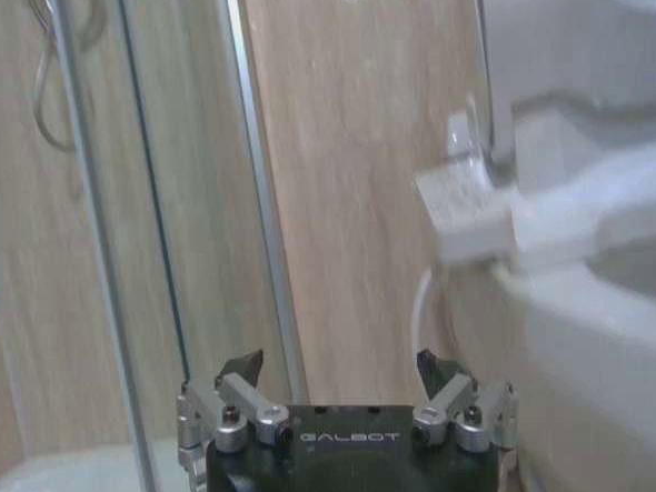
depth to the spot at column 396, row 330 ... 31 inches.
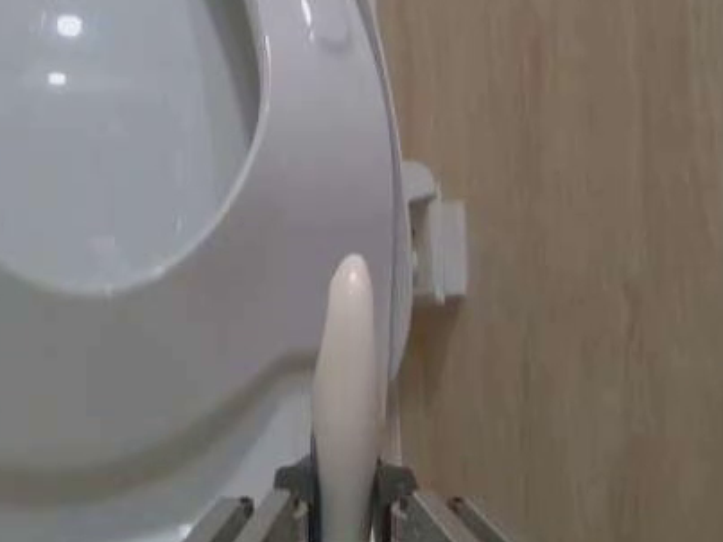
depth to the spot at column 207, row 236 ... 12 inches.
